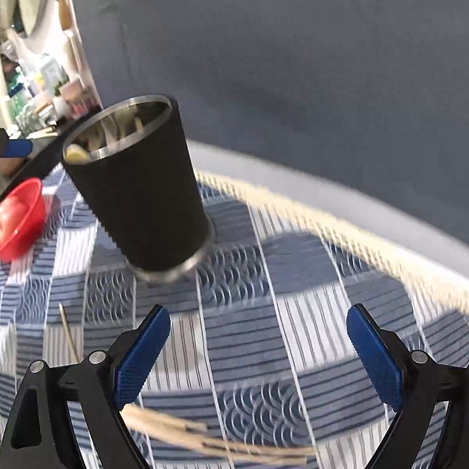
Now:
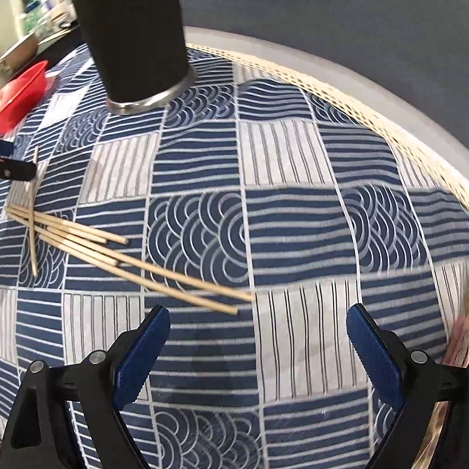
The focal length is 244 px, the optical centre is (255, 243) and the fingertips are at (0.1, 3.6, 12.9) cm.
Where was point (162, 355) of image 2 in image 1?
out of view
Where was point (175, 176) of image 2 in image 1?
[232, 369]
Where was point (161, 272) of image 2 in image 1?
[243, 446]
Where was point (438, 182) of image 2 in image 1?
[446, 305]
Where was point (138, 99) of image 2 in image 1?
[165, 269]
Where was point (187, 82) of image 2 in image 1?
[209, 242]
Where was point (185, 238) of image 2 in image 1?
[257, 420]
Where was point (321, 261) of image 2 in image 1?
[360, 416]
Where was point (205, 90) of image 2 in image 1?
[231, 256]
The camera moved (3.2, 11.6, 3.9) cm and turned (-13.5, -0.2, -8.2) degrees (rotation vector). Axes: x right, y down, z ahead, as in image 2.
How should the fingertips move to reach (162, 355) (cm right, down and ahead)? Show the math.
In image 1: out of view, so can't triangulate
Estimated depth ≈ 14.0 cm
Right of the camera ≈ -6.2 cm
Down from the camera ≈ 7.4 cm
Offset = (right, down, depth) − fingertips = (-6.2, 7.4, 14.0) − (0.1, 3.6, 12.9) = (-6.3, 3.8, 1.1) cm
Would closing now pinch that exact spot? no
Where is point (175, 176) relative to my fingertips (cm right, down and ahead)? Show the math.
In image 1: (232, 369)
Lens distortion: too large to triangulate
Estimated depth ≈ 18.7 cm
Right of the camera ≈ -6.6 cm
Down from the camera ≈ -5.5 cm
Offset = (right, down, depth) − fingertips = (-6.6, -5.5, 18.7) − (0.1, 3.6, 12.9) = (-6.7, -9.1, 5.8) cm
Would closing now pinch that exact spot? no
